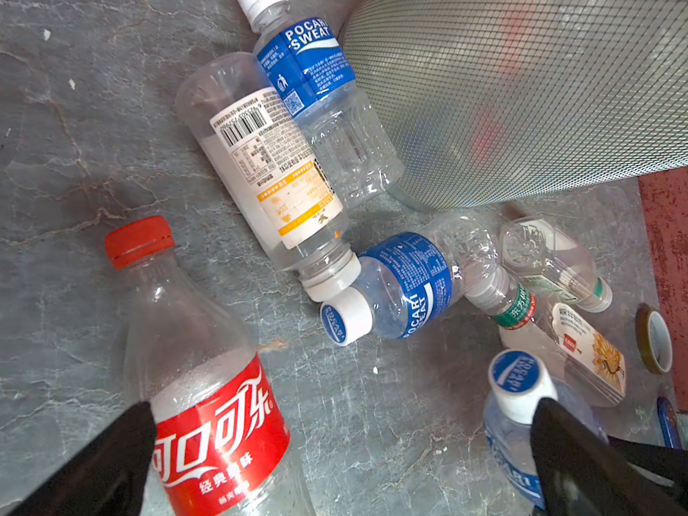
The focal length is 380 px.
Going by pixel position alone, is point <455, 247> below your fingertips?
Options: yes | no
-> no
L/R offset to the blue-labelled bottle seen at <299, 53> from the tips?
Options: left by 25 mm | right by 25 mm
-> left by 25 mm
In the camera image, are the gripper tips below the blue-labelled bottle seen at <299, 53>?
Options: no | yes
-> yes
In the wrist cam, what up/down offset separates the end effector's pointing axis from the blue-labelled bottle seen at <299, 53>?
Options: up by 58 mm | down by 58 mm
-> up by 58 mm
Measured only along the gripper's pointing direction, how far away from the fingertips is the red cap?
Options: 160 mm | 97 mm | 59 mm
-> 97 mm
